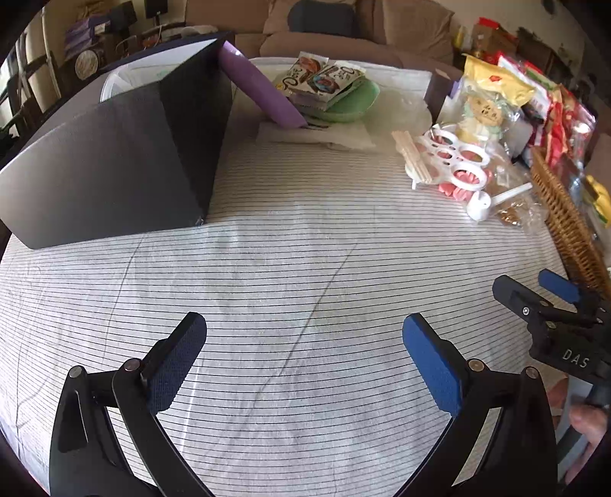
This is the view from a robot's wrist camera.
From where this photo was taken, how far away is the black box @ x=114, y=164? Answer in a sentence.
The black box @ x=114, y=164 has a depth from the camera of 107mm.
How much distance lies between the spot at pixel x=359, y=91 and the purple bowl @ x=263, y=91, point to point? Answer in a sentence.
Taking depth into account, the spot at pixel x=359, y=91 and the purple bowl @ x=263, y=91 are 143mm apart.
Less than 110mm from the camera: is that where the purple bowl @ x=263, y=91 is?
No.
What distance is the green plate @ x=344, y=103 from the camera at? Answer in a sentence.
Measured from the camera, the green plate @ x=344, y=103 is 237mm away.
